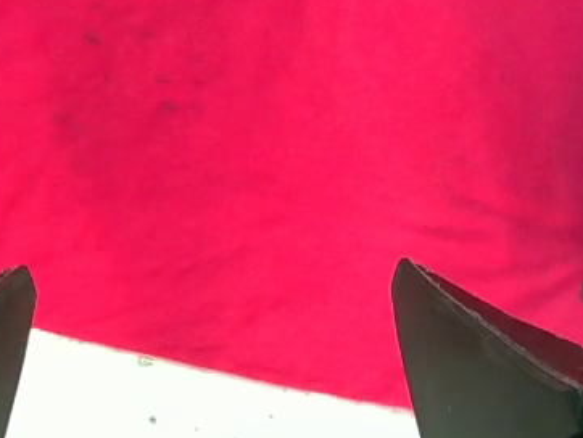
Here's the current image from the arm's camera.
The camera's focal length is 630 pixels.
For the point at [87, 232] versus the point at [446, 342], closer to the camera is the point at [446, 342].
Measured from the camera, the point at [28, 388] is 33 centimeters away.
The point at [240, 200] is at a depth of 36 centimeters.
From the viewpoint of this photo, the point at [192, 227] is 35 centimeters away.
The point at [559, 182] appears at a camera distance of 42 centimeters.
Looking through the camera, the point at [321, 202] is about 37 centimeters away.
